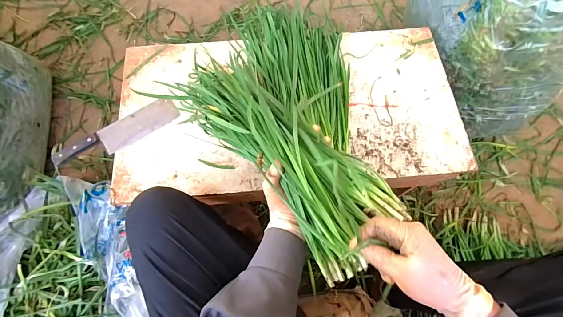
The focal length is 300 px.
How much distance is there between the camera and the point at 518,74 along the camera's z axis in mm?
707

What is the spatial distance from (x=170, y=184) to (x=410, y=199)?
71.2cm

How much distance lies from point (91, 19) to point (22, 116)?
0.54 metres

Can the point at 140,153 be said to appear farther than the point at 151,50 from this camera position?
No

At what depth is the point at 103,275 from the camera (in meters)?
0.69

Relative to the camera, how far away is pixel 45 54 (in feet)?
3.65

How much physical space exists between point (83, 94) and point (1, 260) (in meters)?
0.58

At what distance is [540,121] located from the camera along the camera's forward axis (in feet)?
3.40

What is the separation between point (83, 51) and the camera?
1108 mm

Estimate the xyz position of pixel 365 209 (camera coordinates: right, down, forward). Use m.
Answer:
(0.126, 0.076, 0.441)

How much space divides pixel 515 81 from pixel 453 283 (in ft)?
2.16

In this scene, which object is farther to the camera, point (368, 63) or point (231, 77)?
point (368, 63)

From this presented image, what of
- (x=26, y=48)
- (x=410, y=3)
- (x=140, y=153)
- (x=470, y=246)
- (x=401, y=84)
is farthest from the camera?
(x=26, y=48)

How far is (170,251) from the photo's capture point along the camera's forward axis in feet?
1.39

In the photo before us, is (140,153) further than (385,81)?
No

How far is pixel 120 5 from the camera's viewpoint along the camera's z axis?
1.19 meters

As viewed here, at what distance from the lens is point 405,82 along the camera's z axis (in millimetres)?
711

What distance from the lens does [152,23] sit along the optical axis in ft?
3.82

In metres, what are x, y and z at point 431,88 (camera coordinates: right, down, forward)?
(0.357, -0.167, 0.703)

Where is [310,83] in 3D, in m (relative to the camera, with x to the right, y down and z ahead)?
(0.065, -0.169, 0.666)

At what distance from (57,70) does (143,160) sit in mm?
751

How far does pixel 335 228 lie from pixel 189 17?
1.11m

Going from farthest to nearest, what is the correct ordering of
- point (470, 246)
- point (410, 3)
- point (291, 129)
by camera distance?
point (410, 3)
point (470, 246)
point (291, 129)
